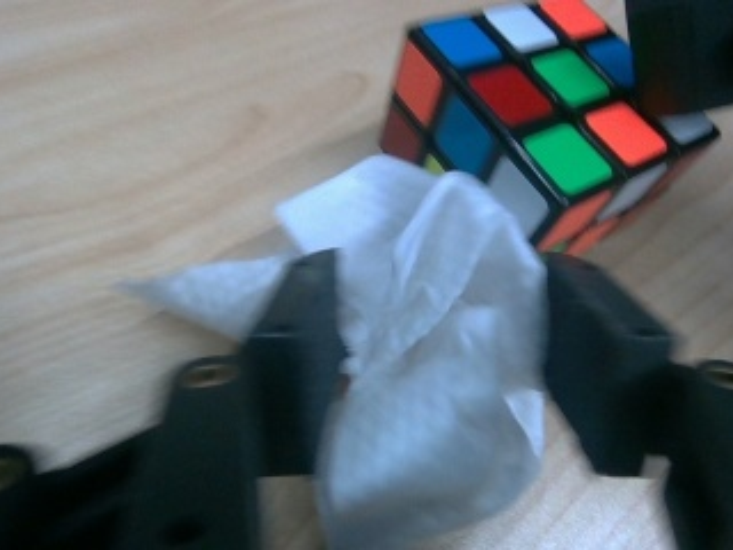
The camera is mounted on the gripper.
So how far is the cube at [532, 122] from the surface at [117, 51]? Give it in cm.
14.4 cm.

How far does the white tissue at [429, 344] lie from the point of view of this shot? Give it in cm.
8.6 cm.

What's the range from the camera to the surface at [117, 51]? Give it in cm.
17.2 cm.

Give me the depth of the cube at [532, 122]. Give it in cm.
10.2 cm.

